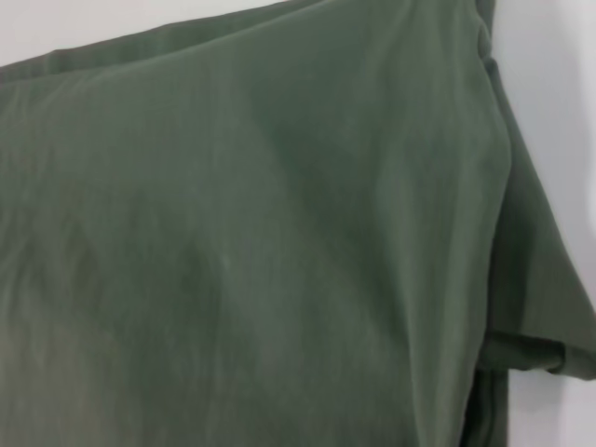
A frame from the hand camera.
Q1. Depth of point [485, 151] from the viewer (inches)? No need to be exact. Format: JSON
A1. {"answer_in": 9}

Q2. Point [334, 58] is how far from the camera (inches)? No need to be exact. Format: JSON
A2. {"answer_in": 11}

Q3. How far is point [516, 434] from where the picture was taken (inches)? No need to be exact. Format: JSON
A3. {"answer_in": 8}

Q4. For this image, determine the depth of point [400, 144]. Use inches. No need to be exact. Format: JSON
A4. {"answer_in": 9}

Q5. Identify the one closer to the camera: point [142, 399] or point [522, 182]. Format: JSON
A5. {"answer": "point [522, 182]"}

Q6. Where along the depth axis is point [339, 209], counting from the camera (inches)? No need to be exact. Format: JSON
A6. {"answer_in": 9}

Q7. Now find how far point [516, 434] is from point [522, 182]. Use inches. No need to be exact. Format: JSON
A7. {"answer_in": 4}

